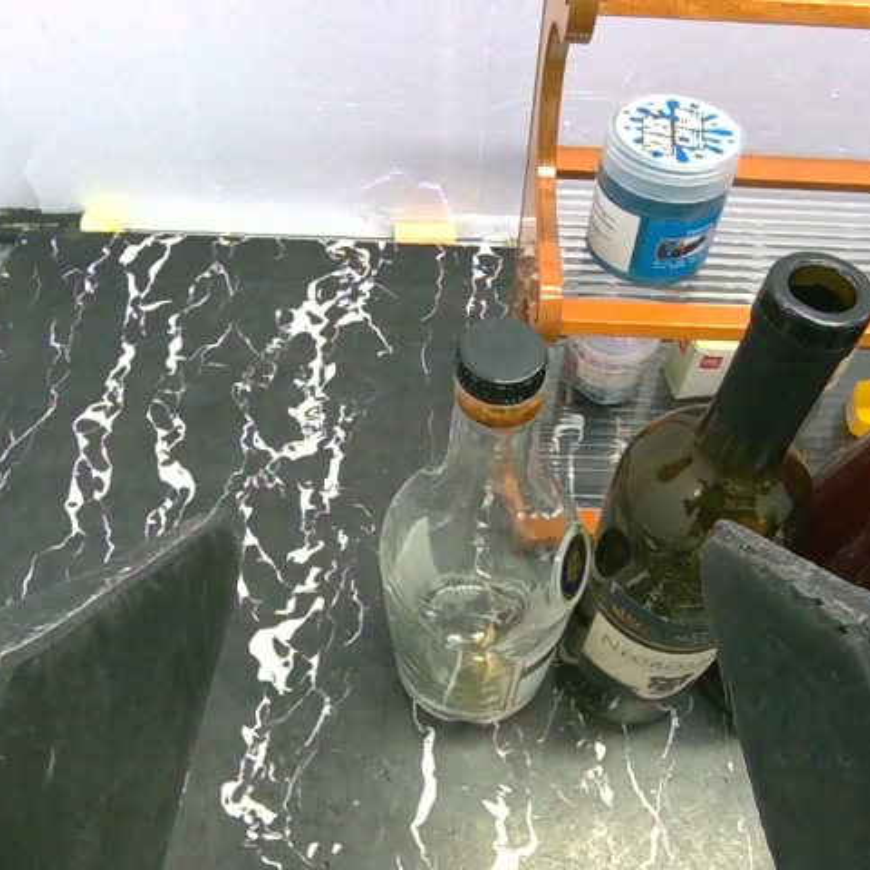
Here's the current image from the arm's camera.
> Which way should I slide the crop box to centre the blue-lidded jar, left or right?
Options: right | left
right
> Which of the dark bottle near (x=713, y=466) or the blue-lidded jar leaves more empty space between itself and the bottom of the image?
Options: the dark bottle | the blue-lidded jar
the blue-lidded jar
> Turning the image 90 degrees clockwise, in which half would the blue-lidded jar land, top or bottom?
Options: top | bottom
bottom
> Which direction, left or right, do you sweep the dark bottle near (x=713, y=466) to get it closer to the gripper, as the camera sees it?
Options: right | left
left
